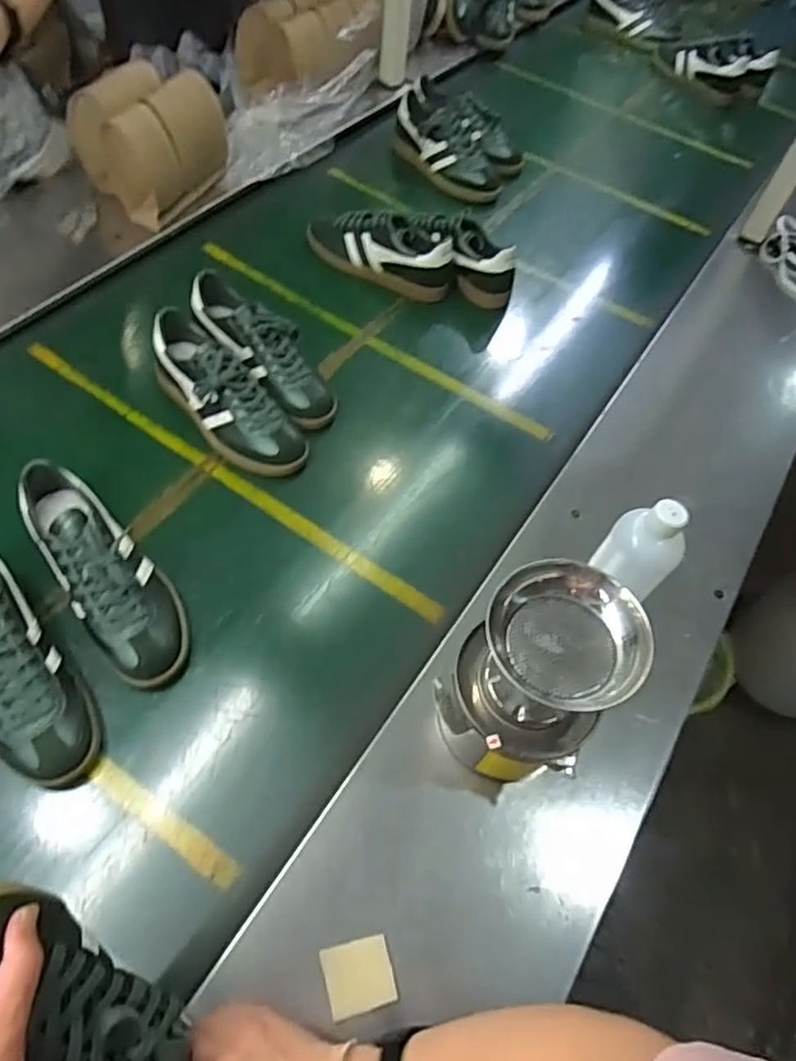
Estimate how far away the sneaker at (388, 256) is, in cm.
110.0
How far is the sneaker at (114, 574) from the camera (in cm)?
70.1
